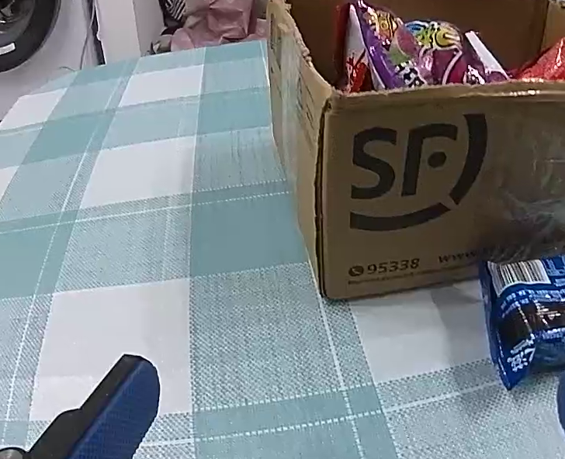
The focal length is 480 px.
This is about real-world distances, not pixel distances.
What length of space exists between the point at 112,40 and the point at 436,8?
1.591m

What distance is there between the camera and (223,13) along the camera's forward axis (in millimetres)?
2142

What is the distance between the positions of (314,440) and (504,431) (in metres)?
0.091

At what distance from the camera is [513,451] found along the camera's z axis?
0.186m

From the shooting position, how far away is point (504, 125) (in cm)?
19.7

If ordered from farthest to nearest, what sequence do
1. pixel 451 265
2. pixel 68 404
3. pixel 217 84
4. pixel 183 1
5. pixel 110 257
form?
pixel 183 1 → pixel 217 84 → pixel 110 257 → pixel 451 265 → pixel 68 404

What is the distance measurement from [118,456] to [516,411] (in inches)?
7.52

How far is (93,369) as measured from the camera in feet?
0.796

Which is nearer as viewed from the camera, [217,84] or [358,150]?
[358,150]

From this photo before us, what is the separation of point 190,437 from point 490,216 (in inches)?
7.43

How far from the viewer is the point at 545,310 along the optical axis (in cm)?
20.7

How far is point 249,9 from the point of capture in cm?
213.1

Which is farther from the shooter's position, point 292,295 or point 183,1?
point 183,1

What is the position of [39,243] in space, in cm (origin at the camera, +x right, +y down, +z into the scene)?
(-18.5, 1.0, 32.8)

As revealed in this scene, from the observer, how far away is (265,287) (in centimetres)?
28.2

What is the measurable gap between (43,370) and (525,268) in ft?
0.897

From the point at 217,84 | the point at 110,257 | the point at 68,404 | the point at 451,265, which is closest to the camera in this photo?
the point at 68,404

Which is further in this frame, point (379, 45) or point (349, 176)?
point (379, 45)

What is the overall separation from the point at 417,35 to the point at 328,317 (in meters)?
0.167

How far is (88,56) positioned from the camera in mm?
1615

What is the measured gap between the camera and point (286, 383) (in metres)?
0.231

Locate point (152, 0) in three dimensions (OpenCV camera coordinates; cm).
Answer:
(-63.3, -104.1, 197.2)

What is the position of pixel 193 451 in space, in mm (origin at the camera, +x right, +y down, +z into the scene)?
(-45, 103, 205)
